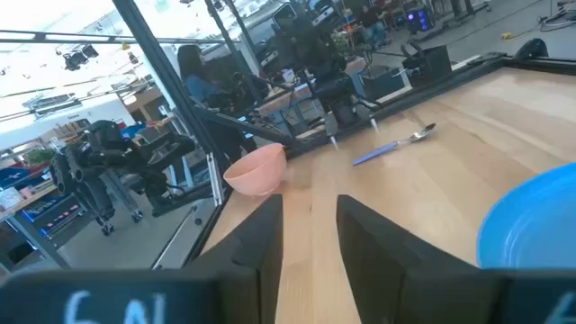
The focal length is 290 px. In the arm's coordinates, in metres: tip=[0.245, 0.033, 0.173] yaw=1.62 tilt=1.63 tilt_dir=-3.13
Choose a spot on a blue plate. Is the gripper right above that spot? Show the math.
Blue plate: at (531, 229)
Going straight down, the gripper lands: below the picture
Offset right in the picture ≈ 0.153 m
Offset up in the picture ≈ 0.140 m
Picture right, in the arm's axes = (cos(yaw), sin(yaw)) = (cos(1.62), sin(1.62)) = (-0.049, 0.999)
Picture up, in the arm's axes = (-sin(yaw), cos(yaw)) = (-0.999, -0.049)
Move = offset right × picture right + offset up × picture up = 0.153 × (-0.049, 0.999) + 0.140 × (-0.999, -0.049) = (-0.147, 0.146) m
Target = tip + move = (0.245, 0.033) + (-0.147, 0.146) = (0.098, 0.179) m
Length of the move = √((-0.147)² + 0.146²) = 0.207 m
Lined up (within 0.02 m)? 0.207 ≥ 0.02, so no
